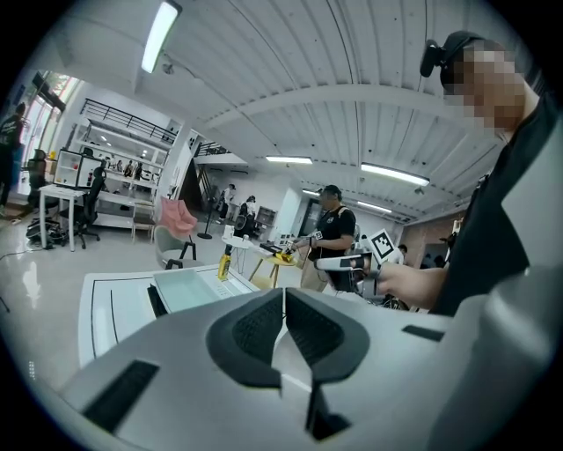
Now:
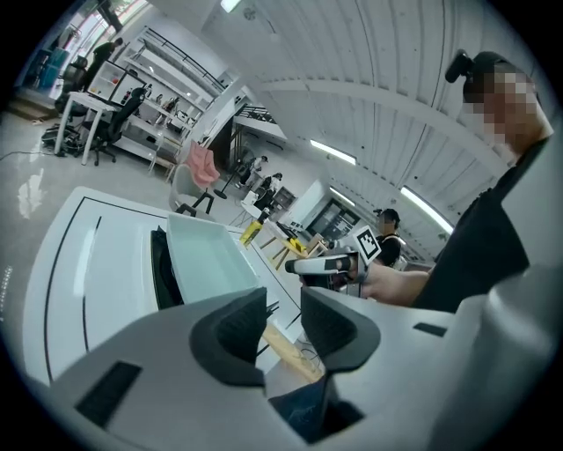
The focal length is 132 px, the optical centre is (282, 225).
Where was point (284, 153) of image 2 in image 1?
[251, 176]
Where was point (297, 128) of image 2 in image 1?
[252, 150]
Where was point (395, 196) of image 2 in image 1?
[361, 175]
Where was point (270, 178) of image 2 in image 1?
[245, 204]
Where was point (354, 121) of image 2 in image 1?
[295, 126]
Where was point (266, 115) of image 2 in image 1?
[221, 148]
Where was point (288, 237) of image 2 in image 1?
[273, 253]
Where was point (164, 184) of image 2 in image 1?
[150, 246]
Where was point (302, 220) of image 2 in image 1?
[290, 230]
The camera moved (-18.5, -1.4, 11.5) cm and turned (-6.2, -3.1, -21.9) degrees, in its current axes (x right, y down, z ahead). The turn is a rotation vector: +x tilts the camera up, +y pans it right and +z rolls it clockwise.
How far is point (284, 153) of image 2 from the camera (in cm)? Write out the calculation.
In image 1: (251, 176)
Lens distortion: small
Corrected for the turn = (251, 176) rotated by (6.2, 3.1, 21.9) degrees = (281, 153)
Disparity in x = 281 - 284 = -3 px, too small to triangulate
Depth: about 479.6 cm
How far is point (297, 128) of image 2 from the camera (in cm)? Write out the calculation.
In image 1: (252, 150)
Lens distortion: too large to triangulate
Depth: about 331.1 cm
